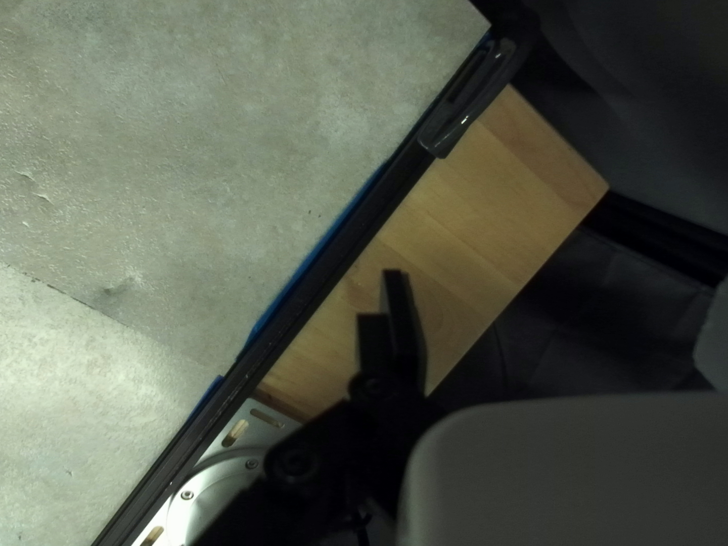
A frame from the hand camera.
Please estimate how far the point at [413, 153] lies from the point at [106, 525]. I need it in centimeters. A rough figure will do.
37 cm or so.
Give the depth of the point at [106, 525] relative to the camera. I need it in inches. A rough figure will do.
The depth is 17 in.
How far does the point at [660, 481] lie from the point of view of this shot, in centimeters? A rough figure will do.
Roughly 7 cm.
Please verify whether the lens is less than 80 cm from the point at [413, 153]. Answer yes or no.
Yes.
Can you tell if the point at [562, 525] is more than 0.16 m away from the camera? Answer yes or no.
No.
